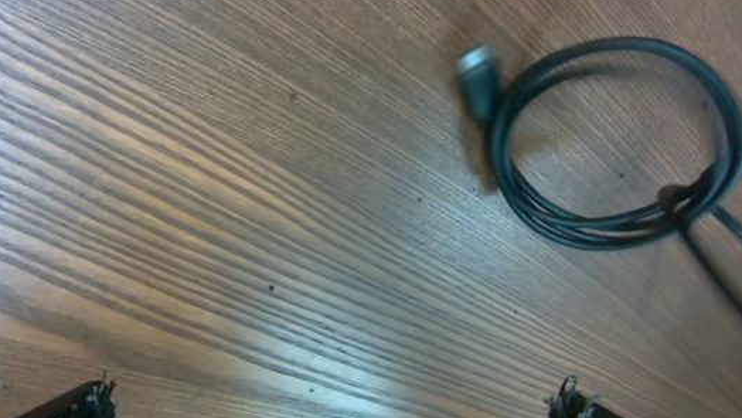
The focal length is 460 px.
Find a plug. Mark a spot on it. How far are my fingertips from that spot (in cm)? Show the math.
Where the fingertips would meet: pixel (333, 410), depth ≈ 9.5 cm
Plug: pixel (476, 64), depth ≈ 24.3 cm
Forward = object depth - fingertip depth = 24.3 - 9.5 = 14.8 cm
Right of the fingertips ≈ 7.4 cm
Down from the fingertips ≈ -13.1 cm
Total distance = sqrt(forward^2 + right^2 + down^2) = sqrt(14.8^2 + 7.4^2 + (-13.1)^2) = 21.1 cm
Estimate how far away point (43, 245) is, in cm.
22.1
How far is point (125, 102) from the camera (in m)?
0.20
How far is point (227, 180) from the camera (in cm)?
23.3
